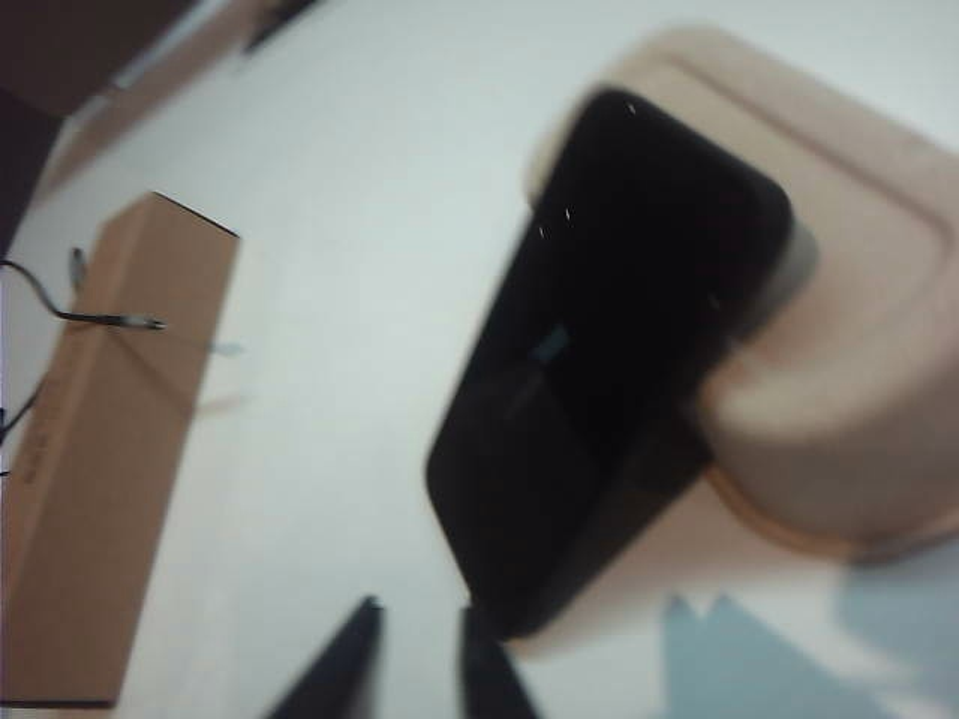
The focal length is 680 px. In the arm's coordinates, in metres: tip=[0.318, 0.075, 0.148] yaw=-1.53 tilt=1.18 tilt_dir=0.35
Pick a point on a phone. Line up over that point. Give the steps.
Phone: at (607, 352)
Going straight down, the gripper lands at: (734, 693)
Offset right in the picture ≈ 0.003 m
Offset up in the picture ≈ 0.072 m
Picture right, in the arm's axes = (cos(yaw), sin(yaw)) = (cos(-1.53), sin(-1.53)) = (0.041, -0.999)
Picture up, in the arm's axes = (-sin(yaw), cos(yaw)) = (0.999, 0.041)
Move = offset right × picture right + offset up × picture up = 0.003 × (0.041, -0.999) + 0.072 × (0.999, 0.041) = (0.072, 0.000) m
Goal = tip + move = (0.318, 0.075) + (0.072, 0.000) = (0.390, 0.075) m
Length of the move = √(0.072² + 0.000²) = 0.072 m
Already lined up (within 0.02 m)? 0.072 ≥ 0.02, so no
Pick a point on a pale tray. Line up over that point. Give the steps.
Pale tray: at (839, 390)
Going straight down, the gripper lands at: (734, 693)
Offset right in the picture ≈ 0.050 m
Offset up in the picture ≈ 0.052 m
Picture right, in the arm's axes = (cos(yaw), sin(yaw)) = (cos(-1.53), sin(-1.53)) = (0.041, -0.999)
Picture up, in the arm's axes = (-sin(yaw), cos(yaw)) = (0.999, 0.041)
Move = offset right × picture right + offset up × picture up = 0.050 × (0.041, -0.999) + 0.052 × (0.999, 0.041) = (0.054, -0.048) m
Goal = tip + move = (0.318, 0.075) + (0.054, -0.048) = (0.372, 0.027) m
Length of the move = √(0.054² + (-0.048)²) = 0.072 m
Already lined up (within 0.02 m)? 0.072 ≥ 0.02, so no
